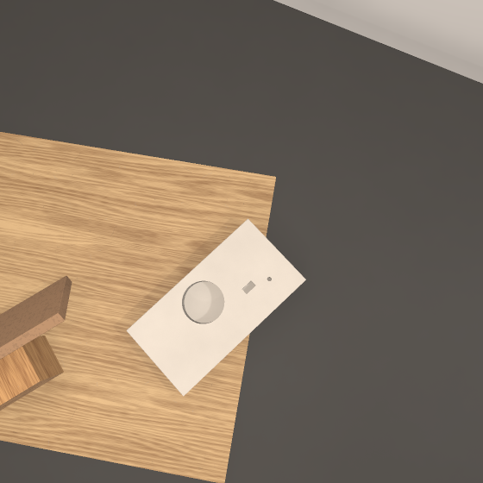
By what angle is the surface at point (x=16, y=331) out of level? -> approx. 55°
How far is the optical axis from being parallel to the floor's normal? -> approx. 8°
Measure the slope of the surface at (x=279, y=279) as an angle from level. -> approx. 0°
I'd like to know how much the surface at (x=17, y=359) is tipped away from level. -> approx. 0°
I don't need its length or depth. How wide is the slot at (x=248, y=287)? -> approx. 0.7 cm
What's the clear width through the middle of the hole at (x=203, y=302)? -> approx. 4.3 cm
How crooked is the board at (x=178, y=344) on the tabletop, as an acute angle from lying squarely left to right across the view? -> approx. 43°
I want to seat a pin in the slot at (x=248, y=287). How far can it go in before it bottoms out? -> approx. 0.7 cm
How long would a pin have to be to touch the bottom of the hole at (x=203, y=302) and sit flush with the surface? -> approx. 1.5 cm
